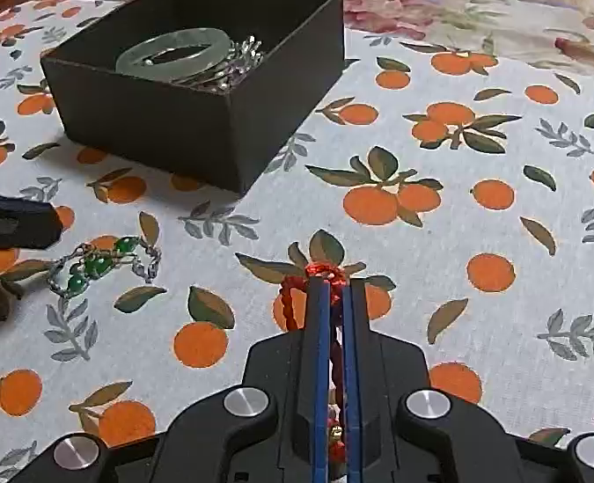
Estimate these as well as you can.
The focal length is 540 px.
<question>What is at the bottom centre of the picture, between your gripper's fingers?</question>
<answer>It is a red braided cord with a small gold-coloured bead.</answer>
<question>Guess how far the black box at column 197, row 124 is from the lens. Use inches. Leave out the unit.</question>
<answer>9</answer>
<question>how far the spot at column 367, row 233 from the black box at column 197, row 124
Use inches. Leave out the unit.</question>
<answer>4</answer>
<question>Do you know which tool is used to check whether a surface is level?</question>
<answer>A spirit level</answer>
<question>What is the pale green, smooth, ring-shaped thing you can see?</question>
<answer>A bangle</answer>
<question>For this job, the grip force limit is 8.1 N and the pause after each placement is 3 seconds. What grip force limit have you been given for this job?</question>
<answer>My grip force limit is 8.1 N.</answer>
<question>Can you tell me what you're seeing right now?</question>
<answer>I see my gripper holding a red cord over a cloth printed with oranges and leaves, with a green-beaded piece of jewellery to the left and an open black box of jewellery behind.</answer>
